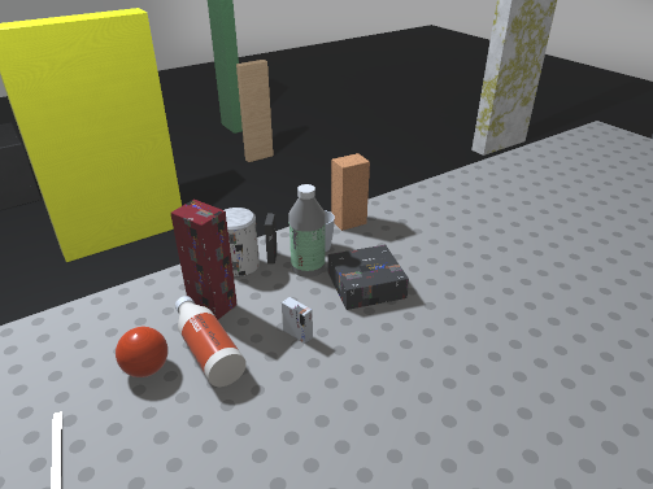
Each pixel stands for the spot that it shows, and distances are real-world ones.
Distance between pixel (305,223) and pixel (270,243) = 10.4 centimeters
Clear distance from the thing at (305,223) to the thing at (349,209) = 11.1 centimeters
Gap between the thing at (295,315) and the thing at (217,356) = 9.1 centimeters
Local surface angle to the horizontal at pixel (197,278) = 90°
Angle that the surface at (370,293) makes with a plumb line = 0°
